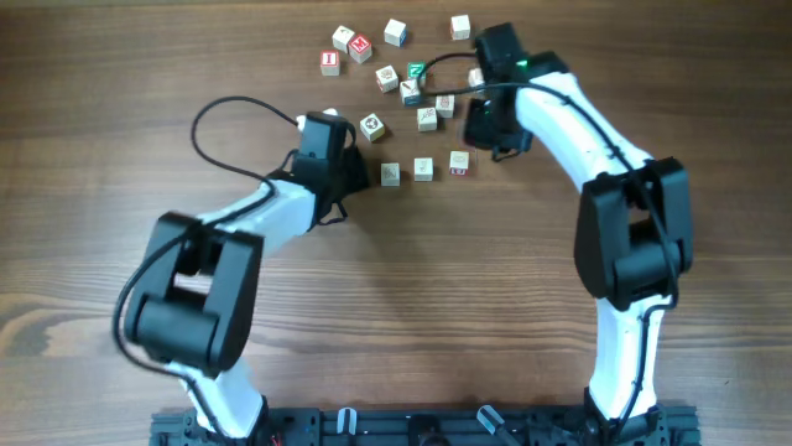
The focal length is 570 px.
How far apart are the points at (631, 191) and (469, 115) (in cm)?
34.7
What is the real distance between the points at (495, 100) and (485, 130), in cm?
14.6
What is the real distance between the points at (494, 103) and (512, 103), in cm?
3.0
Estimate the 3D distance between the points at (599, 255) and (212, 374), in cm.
35.9
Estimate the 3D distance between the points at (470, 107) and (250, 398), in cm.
50.5
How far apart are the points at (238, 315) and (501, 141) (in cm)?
49.3
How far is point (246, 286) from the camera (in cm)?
48.9
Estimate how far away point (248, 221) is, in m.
0.542
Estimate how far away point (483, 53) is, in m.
0.754
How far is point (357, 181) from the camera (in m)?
0.851
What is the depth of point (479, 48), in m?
0.758
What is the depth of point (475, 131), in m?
0.836
